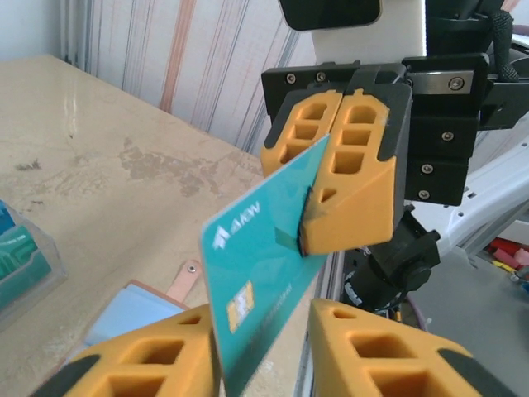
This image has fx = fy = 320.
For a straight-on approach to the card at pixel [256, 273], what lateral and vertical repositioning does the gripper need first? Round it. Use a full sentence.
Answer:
The lateral and vertical move bringing the gripper in line with the card at pixel [256, 273] is 0 cm to the left and 2 cm up.
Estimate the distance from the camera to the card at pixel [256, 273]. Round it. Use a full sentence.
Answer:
From the look of it, the card at pixel [256, 273] is 8 cm from the camera.
